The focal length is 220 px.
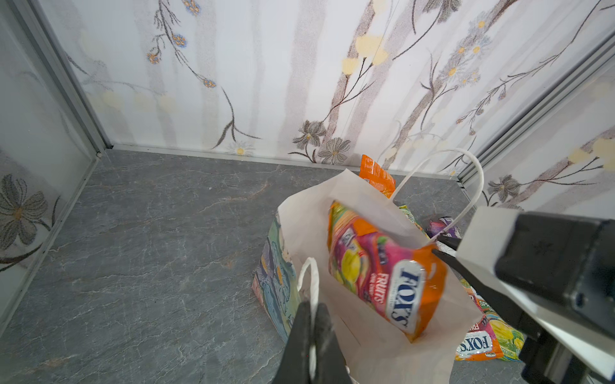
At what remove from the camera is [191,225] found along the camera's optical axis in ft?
1.440

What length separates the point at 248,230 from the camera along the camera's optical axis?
472mm

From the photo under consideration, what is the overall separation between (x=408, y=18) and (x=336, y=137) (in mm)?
292

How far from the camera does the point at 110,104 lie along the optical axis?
1.475 feet

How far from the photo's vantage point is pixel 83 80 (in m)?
0.406

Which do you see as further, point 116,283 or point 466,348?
point 466,348

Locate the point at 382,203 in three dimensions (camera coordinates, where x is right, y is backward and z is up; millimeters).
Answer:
(83, -254, -15)

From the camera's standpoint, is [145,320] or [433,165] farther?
[433,165]

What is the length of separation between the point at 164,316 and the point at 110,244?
160mm

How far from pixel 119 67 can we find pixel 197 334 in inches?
18.64

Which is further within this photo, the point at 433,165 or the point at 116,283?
the point at 433,165

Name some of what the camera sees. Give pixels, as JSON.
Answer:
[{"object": "handle", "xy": [315, 285]}]

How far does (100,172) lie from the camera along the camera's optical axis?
1.459ft

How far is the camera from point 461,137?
0.709 metres

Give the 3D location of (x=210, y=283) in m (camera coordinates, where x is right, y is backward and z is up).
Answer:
(-0.185, -0.390, -0.159)

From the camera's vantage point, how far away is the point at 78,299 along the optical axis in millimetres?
326

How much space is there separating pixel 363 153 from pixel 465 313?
539mm

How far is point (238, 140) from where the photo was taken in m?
0.574
